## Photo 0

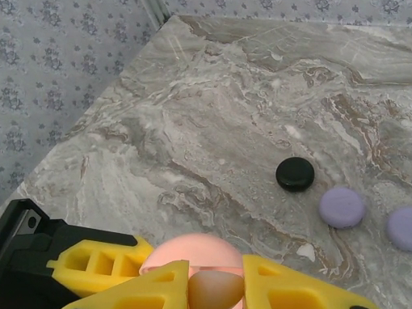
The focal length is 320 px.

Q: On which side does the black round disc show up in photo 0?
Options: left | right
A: right
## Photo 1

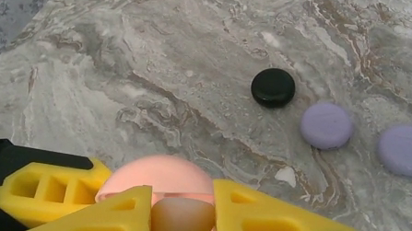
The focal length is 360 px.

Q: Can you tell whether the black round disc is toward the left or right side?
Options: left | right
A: right
